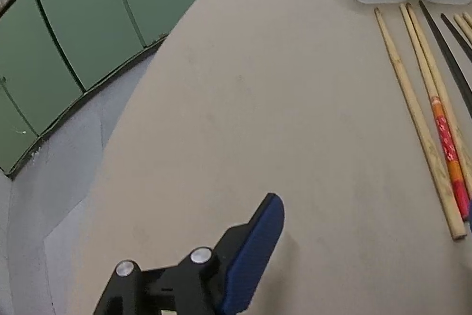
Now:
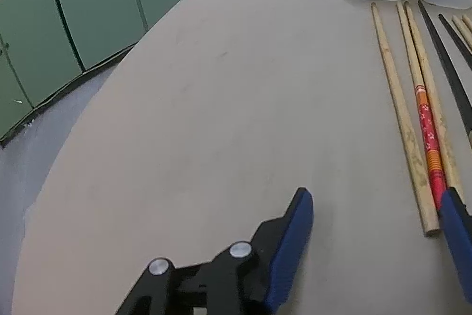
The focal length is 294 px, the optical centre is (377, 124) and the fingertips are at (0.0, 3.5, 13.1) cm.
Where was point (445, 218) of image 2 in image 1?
out of view
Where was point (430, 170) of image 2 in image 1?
[453, 180]
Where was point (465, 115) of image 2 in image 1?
out of view
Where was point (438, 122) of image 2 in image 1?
[454, 133]
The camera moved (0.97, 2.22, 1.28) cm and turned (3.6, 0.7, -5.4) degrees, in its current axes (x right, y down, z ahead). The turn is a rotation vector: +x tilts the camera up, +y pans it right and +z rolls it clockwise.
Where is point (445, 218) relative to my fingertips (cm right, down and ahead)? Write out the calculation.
Match in image 1: out of view, so can't triangulate
Depth ≈ 11.2 cm
Right of the camera ≈ 2.8 cm
Down from the camera ≈ 3.8 cm
From the fingertips = (right, down, depth) − fingertips = (2.8, 3.8, 11.2) − (0.0, 3.5, 13.1) = (2.8, 0.3, -1.9) cm
Would closing now pinch that exact spot? maybe
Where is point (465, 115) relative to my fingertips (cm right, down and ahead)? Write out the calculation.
Match in image 1: out of view, so can't triangulate
Depth ≈ 17.0 cm
Right of the camera = (x − centre x) × depth ÷ focal length = (465 − 377) × 17.0 ÷ 294 = 5.1 cm
Down from the camera = (y − centre y) × depth ÷ focal length = (115 − 124) × 17.0 ÷ 294 = -0.5 cm
From the fingertips = (right, down, depth) − fingertips = (5.1, -0.5, 17.0) − (0.0, 3.5, 13.1) = (5.1, -4.0, 3.9) cm
Would closing now pinch that exact spot? no
